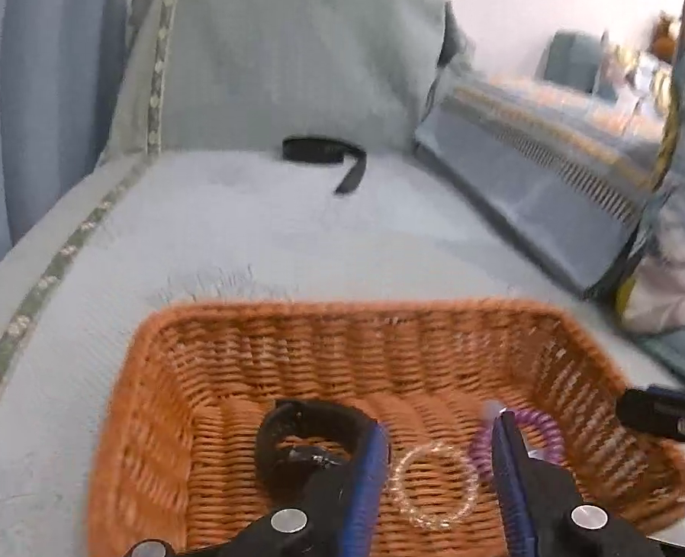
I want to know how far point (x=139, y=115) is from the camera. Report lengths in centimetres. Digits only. 98
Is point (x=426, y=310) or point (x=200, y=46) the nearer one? point (x=426, y=310)
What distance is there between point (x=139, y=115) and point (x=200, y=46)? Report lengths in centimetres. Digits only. 21
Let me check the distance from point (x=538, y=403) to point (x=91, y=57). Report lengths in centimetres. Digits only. 114
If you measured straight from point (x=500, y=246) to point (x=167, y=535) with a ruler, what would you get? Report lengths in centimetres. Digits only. 57
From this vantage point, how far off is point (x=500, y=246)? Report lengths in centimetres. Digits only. 64
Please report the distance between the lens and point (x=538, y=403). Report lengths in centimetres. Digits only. 30
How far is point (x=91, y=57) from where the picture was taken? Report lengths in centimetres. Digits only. 91
